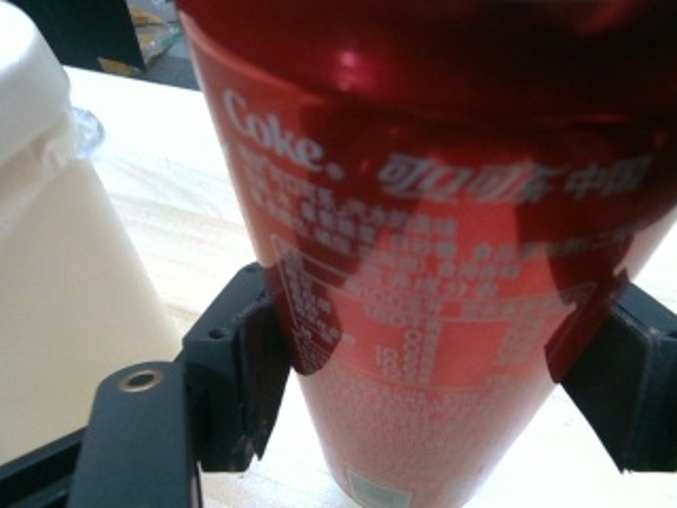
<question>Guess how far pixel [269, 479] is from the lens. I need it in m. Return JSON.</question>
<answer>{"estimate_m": 0.181}</answer>
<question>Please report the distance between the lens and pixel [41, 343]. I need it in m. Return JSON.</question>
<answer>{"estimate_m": 0.128}</answer>
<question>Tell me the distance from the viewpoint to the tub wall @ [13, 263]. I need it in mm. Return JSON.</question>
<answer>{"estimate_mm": 114}</answer>
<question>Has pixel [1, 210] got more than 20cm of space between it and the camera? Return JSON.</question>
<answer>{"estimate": false}</answer>
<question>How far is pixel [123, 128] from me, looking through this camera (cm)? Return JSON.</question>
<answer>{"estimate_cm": 34.4}</answer>
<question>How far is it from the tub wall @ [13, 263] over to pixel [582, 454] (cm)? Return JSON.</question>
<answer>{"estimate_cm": 20.2}</answer>
